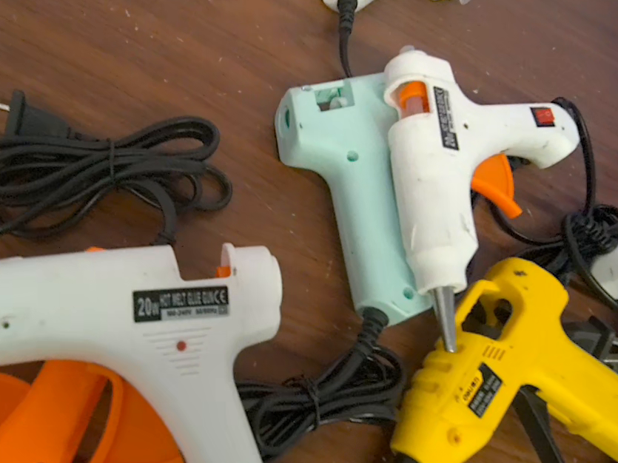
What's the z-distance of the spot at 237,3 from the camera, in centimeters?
27.0 cm

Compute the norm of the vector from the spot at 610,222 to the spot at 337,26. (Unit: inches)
7.4 in

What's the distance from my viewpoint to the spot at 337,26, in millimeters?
297 mm

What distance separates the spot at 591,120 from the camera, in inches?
14.8 in

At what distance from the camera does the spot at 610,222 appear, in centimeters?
30.9 cm

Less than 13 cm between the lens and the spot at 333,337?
no

